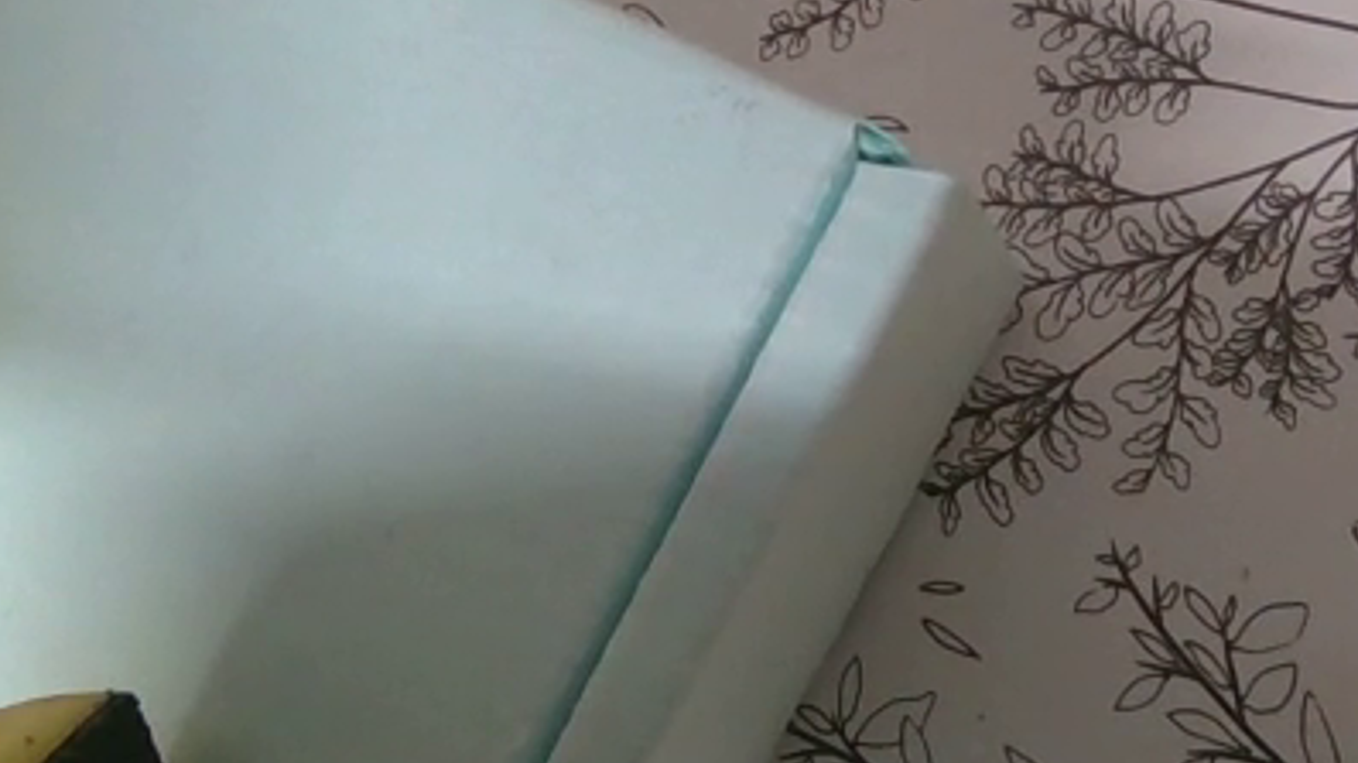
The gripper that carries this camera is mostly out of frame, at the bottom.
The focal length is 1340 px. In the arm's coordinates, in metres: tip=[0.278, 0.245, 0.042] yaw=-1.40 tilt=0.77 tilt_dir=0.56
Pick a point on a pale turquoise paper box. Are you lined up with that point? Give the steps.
Pale turquoise paper box: at (237, 309)
Spot straight below the gripper: (895, 717)
Gap right in the image ~ -0.044 m
Gap up in the image ~ 0.033 m
Image right, in the arm's axes = (cos(yaw), sin(yaw)) = (cos(-1.40), sin(-1.40)) = (0.170, -0.985)
Image up, in the arm's axes = (-sin(yaw), cos(yaw)) = (0.985, 0.170)
Move = gap right * image right + gap up * image up = -0.044 * (0.170, -0.985) + 0.033 * (0.985, 0.170) = (0.025, 0.049) m
Goal = tip + move = (0.278, 0.245) + (0.025, 0.049) = (0.303, 0.294) m
Distance to move = sqrt(0.025**2 + 0.049**2) = 0.055 m
Lined up (within 0.02 m)? 0.055 >= 0.02, so no
